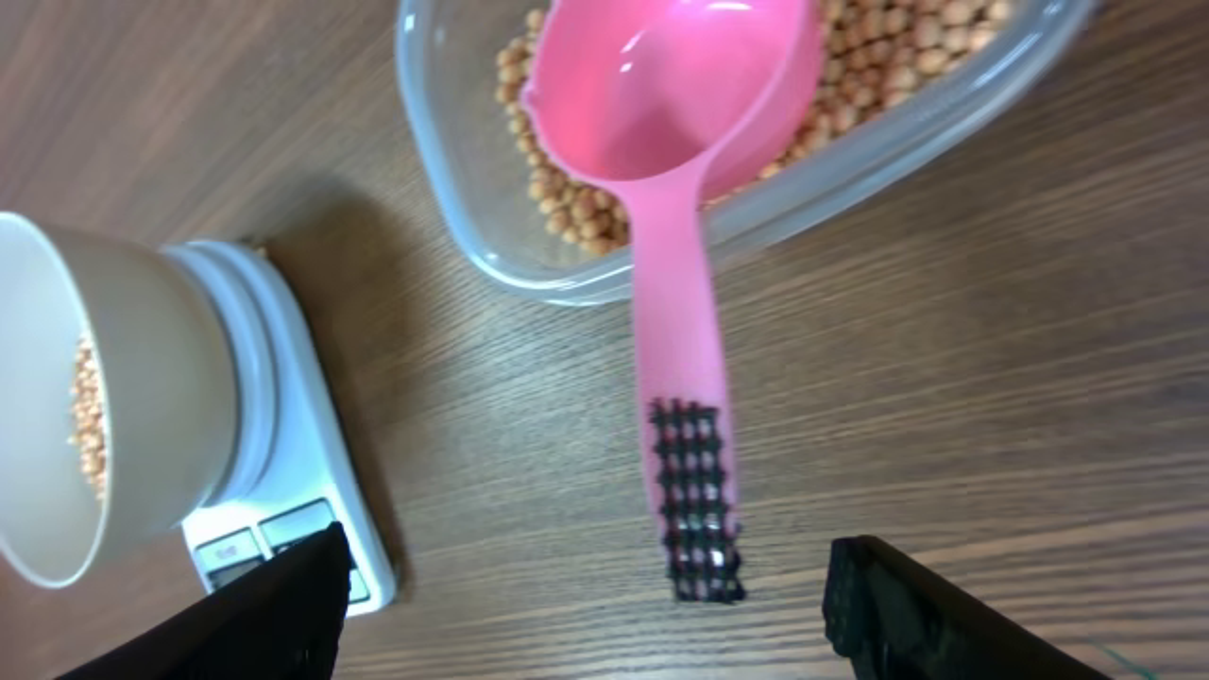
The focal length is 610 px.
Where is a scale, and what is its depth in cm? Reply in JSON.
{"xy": [288, 492], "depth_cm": 31.0}
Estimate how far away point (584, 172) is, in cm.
15.5
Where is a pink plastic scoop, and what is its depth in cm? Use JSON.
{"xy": [669, 93], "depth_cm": 16.9}
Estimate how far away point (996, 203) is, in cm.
17.0
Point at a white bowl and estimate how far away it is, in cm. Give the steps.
Location: (95, 286)
Endpoints: (119, 242), (119, 554)
Apparent size = 554 − 242 = 312 px
Actual size ≈ 13.3 cm
Depth = focal length × actual size ÷ apparent size = 610 × 13.3 ÷ 312 = 26.0 cm
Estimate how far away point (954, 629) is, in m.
0.07
